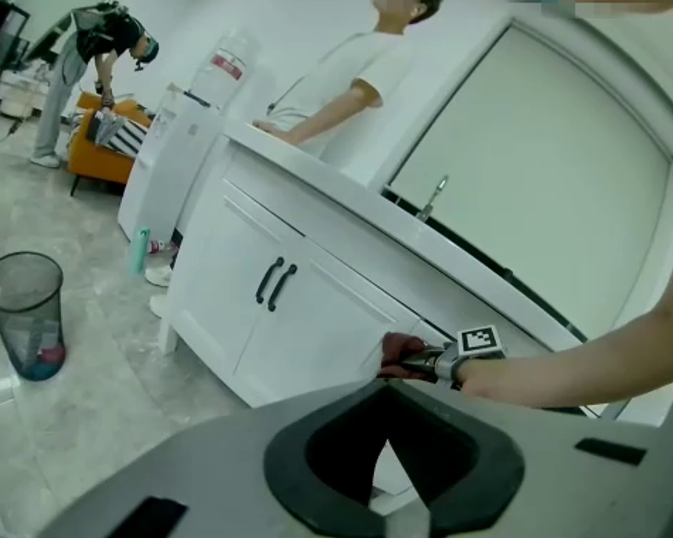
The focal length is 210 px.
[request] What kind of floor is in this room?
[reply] Grey, shiny tiles
[request] How far back from the lens is the cloth at pixel (403, 351), in centimeters?
[reply] 37.4 centimeters
[request] Range to the cabinet at pixel (242, 306), in centimeters?
[reply] 51.5 centimeters
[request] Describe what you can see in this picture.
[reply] A tilted view of a bright room shows a white counter with cupboard doors, a mesh bin on the floor, a water dispenser, and people standing around, with part of a gripper in the foreground.
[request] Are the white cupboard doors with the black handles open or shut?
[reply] Shut
[request] How far away from the viewer does the spot at pixel (366, 368) sit, in centimeters?
[reply] 42.0 centimeters
[request] I need to know if the spot at pixel (269, 139) is closer than 30 centimeters to the camera.
[reply] no
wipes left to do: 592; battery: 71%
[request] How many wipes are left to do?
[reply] There are 592 wipes left to do.
